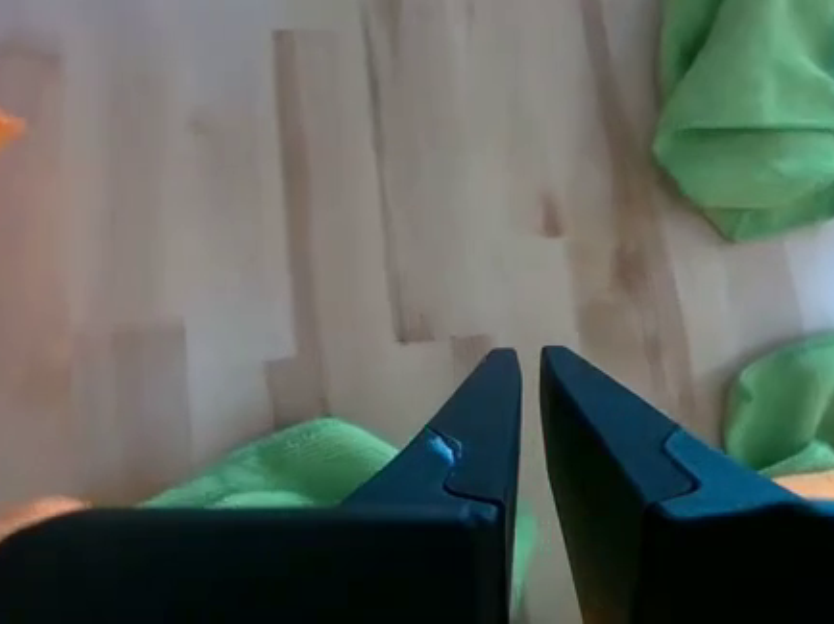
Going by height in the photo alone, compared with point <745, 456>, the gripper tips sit higher.
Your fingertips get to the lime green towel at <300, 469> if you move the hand 84mm left, 105mm down and 111mm forward.
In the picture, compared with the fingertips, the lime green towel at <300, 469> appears lower.
